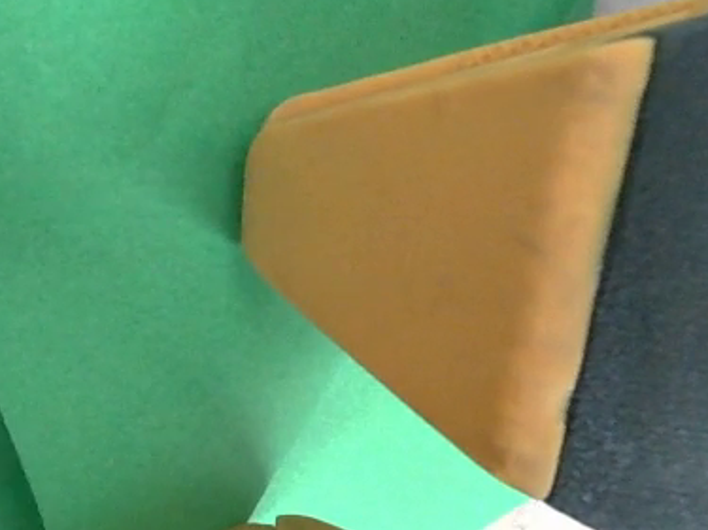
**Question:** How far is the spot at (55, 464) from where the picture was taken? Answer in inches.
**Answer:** About 2.9 in

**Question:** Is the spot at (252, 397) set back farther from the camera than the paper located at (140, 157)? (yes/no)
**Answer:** Yes

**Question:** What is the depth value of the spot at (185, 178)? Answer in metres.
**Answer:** About 0.075 m

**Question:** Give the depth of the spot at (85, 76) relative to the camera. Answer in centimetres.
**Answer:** About 6.4 cm

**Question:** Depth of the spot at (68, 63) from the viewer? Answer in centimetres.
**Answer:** About 6.3 cm

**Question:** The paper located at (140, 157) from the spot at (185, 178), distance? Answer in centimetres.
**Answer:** About 0.6 cm

